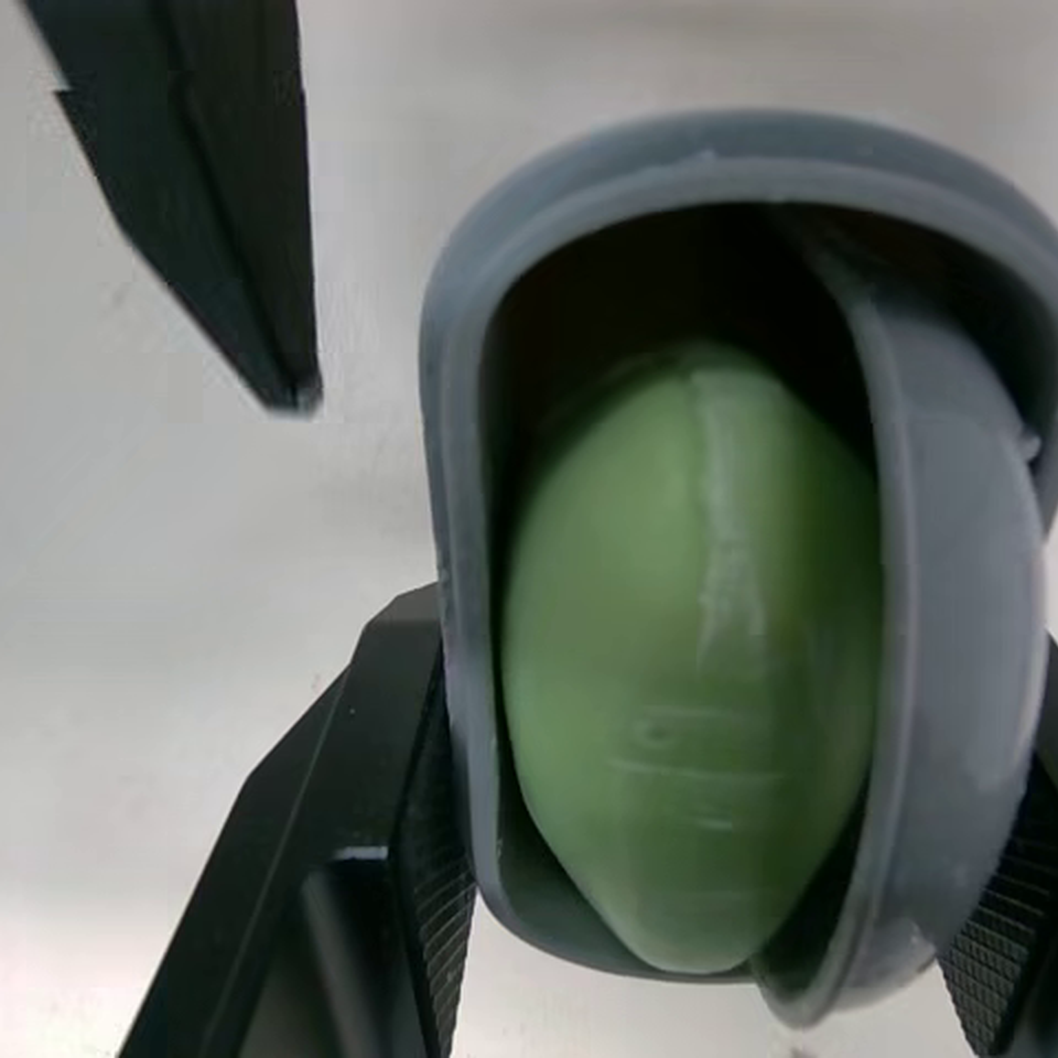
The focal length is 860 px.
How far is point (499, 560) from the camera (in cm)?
6.1
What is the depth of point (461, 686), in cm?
6.2
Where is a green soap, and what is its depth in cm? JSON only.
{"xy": [691, 684], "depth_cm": 5.3}
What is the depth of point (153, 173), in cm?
6.1
